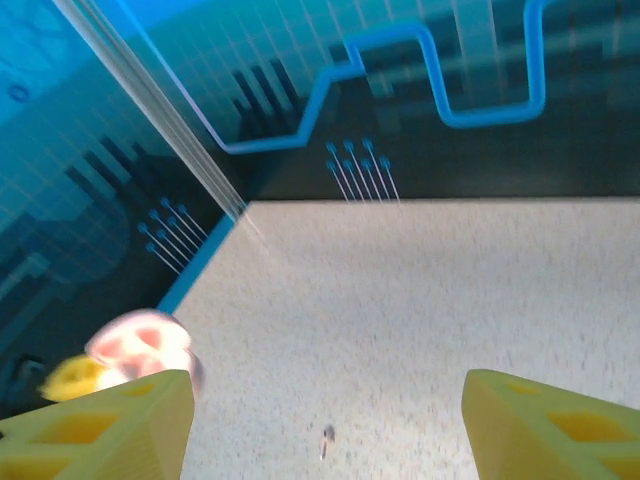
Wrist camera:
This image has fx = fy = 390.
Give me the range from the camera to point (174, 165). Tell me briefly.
Maybe 84.3 centimeters.
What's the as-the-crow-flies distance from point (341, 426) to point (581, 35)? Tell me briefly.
Looks like 51.4 centimeters.
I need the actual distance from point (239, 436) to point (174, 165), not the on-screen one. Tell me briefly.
Roughly 57.2 centimeters in a straight line.
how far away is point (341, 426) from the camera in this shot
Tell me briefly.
48.0 centimeters or so.
